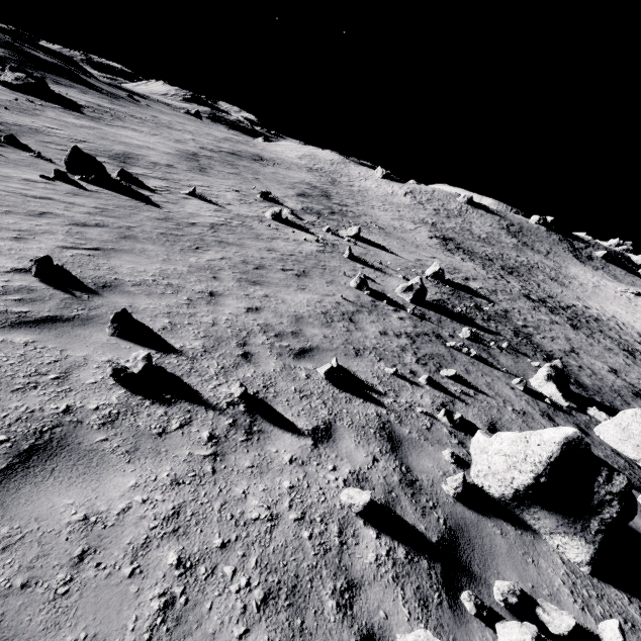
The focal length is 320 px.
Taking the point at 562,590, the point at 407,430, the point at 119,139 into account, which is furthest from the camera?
the point at 119,139

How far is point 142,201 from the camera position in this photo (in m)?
15.2

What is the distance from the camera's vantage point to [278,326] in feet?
24.3

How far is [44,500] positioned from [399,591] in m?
2.93

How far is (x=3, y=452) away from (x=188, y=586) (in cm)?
190

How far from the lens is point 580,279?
172ft

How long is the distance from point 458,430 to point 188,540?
491 centimetres

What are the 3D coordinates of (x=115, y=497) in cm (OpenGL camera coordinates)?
(-167, -145, -266)

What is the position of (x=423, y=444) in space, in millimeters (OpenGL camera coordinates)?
(1592, -1912, -5010)

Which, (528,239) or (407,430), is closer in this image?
(407,430)

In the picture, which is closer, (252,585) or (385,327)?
(252,585)

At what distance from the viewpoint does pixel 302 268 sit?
13.6 metres

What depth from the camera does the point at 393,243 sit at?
99.4ft

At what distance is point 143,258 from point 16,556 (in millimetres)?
7551

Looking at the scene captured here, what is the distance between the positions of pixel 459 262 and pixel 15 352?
3620 centimetres

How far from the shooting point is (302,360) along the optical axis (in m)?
6.25

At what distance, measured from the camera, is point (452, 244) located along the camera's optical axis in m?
44.9

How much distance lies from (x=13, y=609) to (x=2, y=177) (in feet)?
49.5

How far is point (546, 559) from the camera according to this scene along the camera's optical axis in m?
3.81

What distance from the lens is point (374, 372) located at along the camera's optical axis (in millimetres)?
6930

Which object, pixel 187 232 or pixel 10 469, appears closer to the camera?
pixel 10 469

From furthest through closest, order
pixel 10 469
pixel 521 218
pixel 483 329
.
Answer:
pixel 521 218
pixel 483 329
pixel 10 469

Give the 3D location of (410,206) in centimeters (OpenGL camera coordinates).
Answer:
(1792, 2253, -6375)
